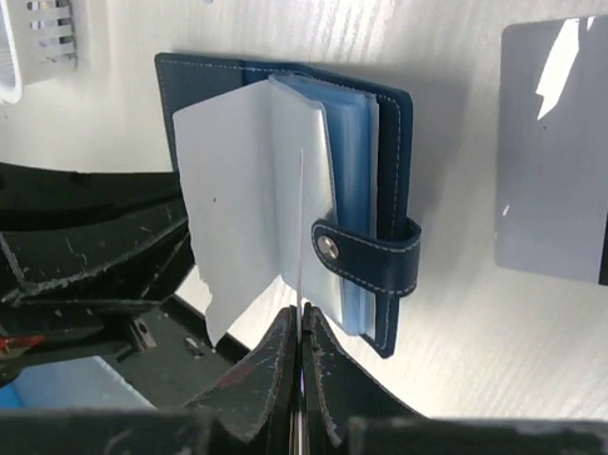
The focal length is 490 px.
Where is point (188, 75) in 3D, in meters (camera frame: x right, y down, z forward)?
(-0.054, -0.071, 0.235)

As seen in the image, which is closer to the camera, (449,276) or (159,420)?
(159,420)

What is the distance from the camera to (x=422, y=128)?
0.18 m

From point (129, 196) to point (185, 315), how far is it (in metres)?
0.16

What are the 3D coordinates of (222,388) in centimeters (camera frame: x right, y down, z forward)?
(-1.4, 2.8, 8.5)

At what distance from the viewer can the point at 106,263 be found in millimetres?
176

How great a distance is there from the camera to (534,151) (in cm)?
16.2

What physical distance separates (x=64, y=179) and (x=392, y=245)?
0.12m

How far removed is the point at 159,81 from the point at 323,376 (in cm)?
20.6

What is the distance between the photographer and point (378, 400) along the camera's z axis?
0.08 metres

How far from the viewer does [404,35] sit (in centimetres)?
17.5

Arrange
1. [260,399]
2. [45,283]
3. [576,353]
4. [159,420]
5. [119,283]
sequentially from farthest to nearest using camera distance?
[119,283], [576,353], [45,283], [260,399], [159,420]

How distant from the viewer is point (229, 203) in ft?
0.61

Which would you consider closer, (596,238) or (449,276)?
(596,238)

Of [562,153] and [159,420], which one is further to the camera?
[562,153]

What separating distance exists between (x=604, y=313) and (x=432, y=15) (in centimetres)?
11.9

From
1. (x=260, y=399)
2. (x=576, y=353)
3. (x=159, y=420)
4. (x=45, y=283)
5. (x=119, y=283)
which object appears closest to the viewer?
(x=159, y=420)

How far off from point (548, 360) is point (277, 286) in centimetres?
13.9

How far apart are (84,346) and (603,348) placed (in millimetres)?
197

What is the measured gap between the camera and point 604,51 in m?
0.14

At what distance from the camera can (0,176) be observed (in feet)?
0.55

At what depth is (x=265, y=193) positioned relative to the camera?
0.661 ft

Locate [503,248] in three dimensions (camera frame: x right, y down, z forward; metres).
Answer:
(0.075, 0.008, 0.181)
